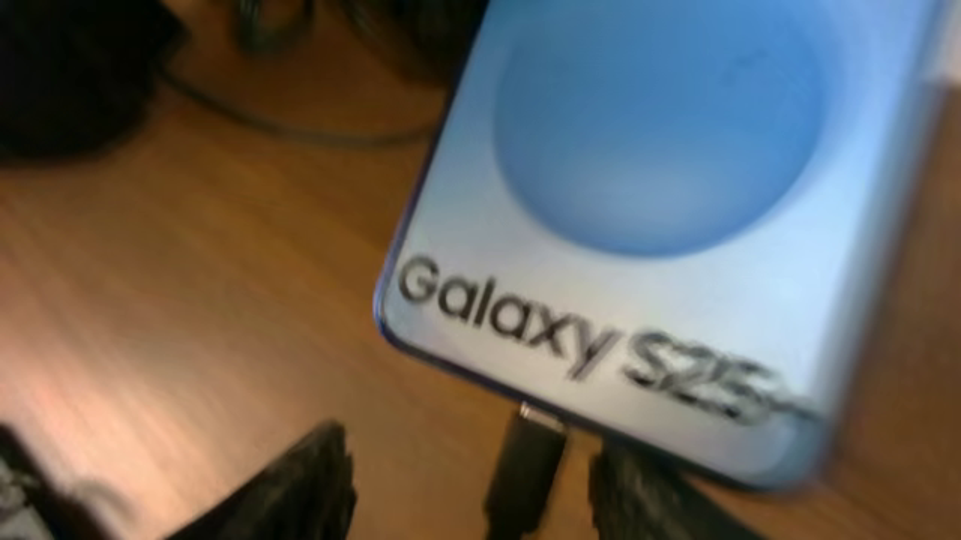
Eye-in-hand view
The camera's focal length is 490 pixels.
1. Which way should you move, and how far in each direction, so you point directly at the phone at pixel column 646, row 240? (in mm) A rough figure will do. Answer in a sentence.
Centering the claw on the phone at pixel column 646, row 240 means moving it 28mm right and 42mm up.
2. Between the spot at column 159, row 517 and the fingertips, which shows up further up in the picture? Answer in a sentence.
The fingertips are further up in the picture.
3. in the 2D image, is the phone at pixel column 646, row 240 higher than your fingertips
Yes.
